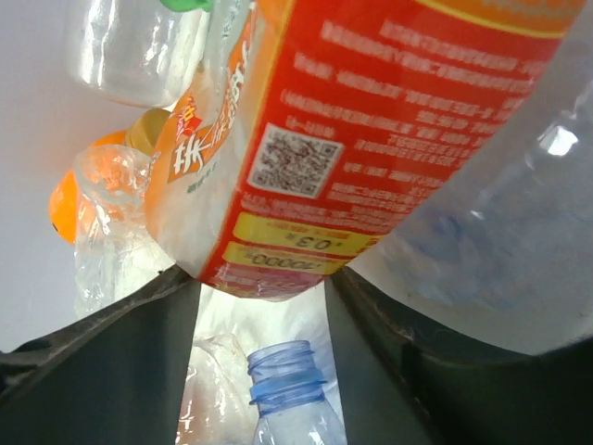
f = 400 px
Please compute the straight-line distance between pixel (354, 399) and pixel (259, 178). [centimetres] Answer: It's about 6.6 cm.
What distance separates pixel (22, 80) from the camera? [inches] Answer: About 9.3 in from the camera.
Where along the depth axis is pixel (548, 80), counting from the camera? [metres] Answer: It's 0.115 m away.
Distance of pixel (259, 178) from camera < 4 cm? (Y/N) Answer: N.
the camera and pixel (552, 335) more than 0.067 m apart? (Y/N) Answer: Y.
